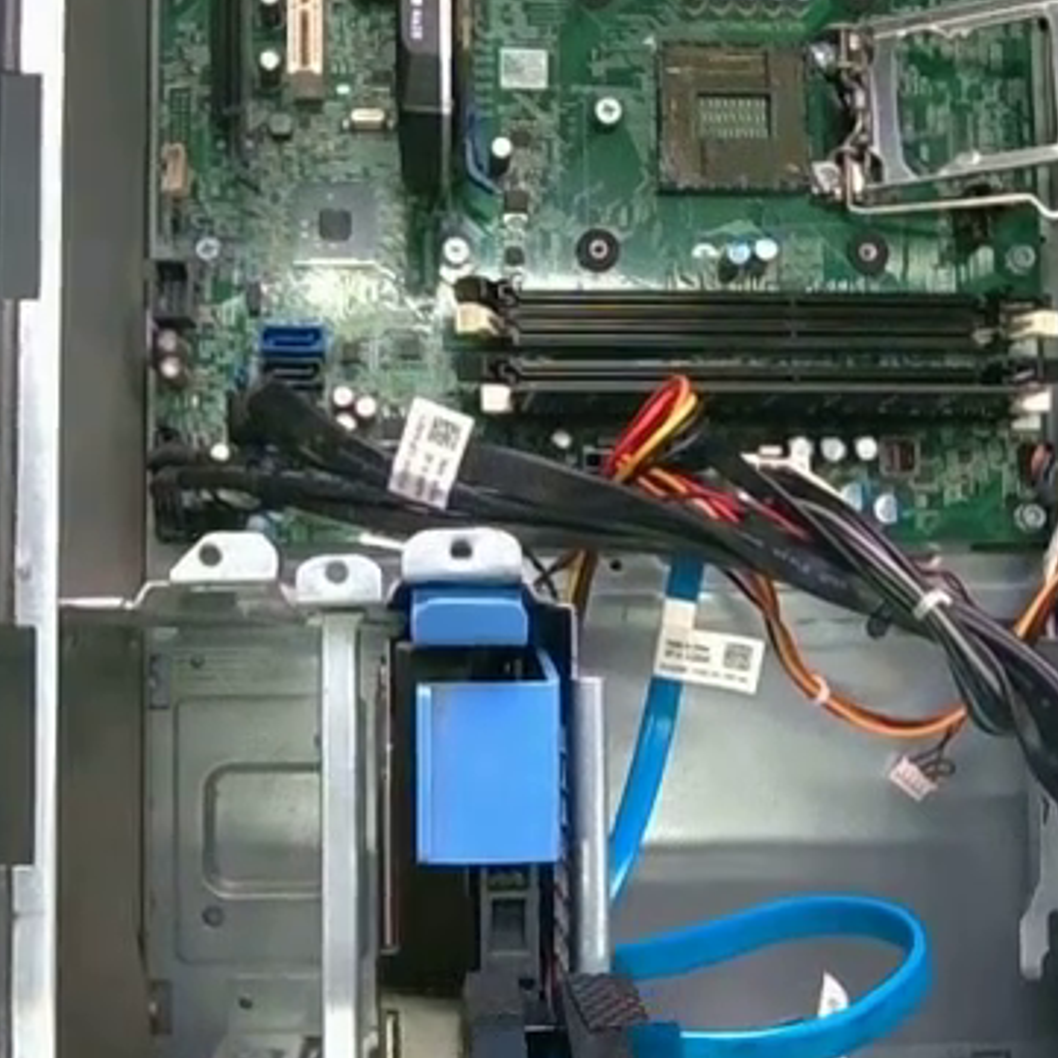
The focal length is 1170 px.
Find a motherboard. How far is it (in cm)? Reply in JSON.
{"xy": [505, 127], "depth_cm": 31.8}
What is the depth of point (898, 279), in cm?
32.0
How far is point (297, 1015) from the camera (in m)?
0.313
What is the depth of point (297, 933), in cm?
31.5
